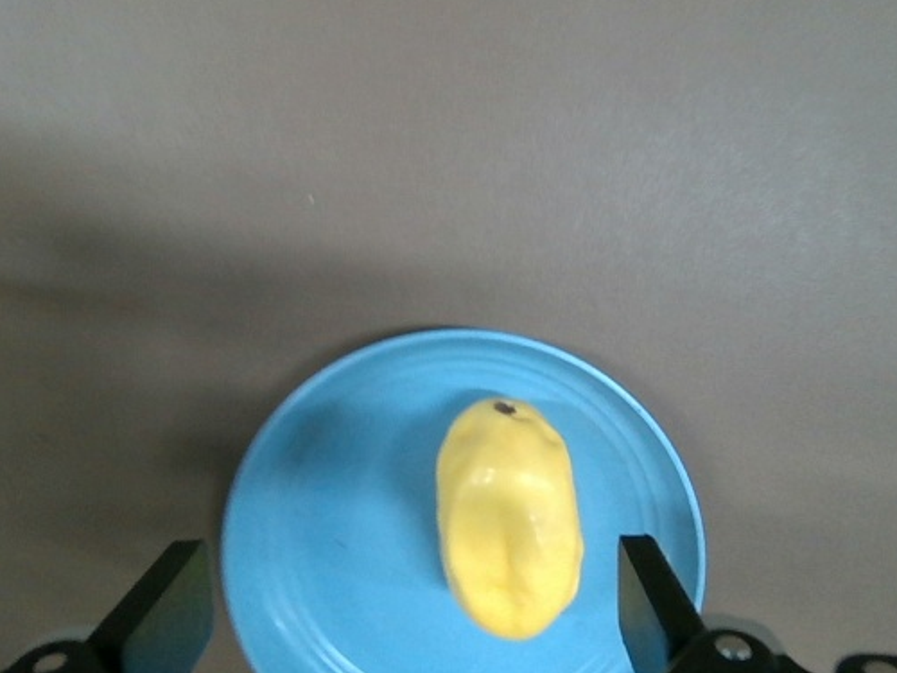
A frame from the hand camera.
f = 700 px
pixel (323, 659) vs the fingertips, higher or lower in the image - Lower.
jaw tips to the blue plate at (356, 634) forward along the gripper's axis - 12 centimeters.
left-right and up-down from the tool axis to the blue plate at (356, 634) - Left by 3 centimeters and down by 10 centimeters.
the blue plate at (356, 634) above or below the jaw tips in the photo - Below.
